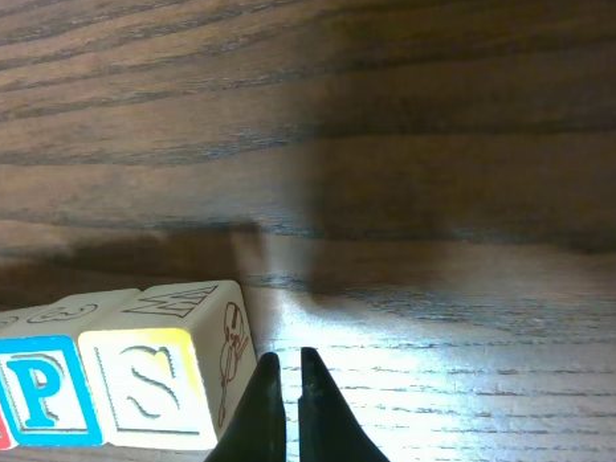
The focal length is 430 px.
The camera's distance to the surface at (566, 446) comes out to 10.8 cm.
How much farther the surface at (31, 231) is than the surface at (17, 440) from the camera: 2.1 cm.
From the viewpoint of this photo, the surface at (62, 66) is 11.3 cm away.
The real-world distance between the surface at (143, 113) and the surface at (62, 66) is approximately 2.7 cm.
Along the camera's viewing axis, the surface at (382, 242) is 10.6 cm out.
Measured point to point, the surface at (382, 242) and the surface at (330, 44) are 4.8 cm apart.
